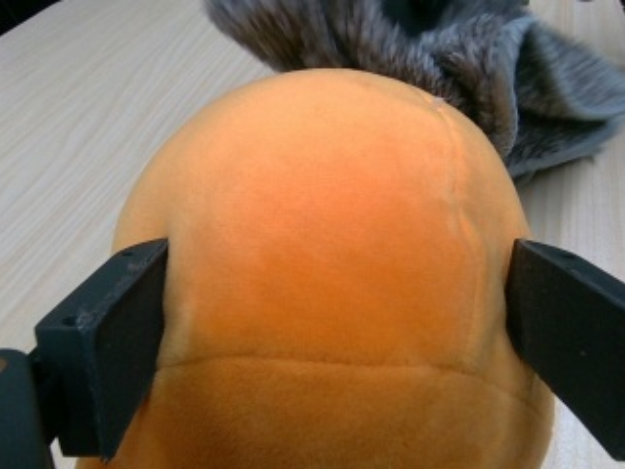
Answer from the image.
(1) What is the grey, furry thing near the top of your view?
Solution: A piece of fluffy fabric
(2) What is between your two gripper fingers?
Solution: A rounded orange plush object
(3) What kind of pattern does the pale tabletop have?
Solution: Light wood grain
(4) am i right that the spot at pixel (24, 163) is further from camera than the orange plush ball at (329, 255)
Solution: yes
